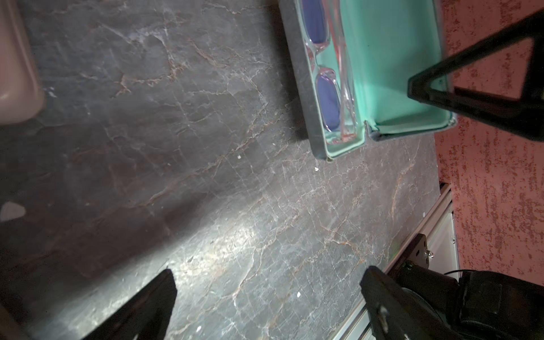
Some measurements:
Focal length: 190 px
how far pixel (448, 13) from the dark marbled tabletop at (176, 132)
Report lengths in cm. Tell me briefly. About 59.5 cm apart.
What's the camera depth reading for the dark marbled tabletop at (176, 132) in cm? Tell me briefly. About 13.6 cm from the camera.
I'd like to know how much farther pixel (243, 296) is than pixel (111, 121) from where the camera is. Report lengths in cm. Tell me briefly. Close to 4.9 cm.
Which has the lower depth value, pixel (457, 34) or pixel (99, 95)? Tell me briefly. Pixel (99, 95).
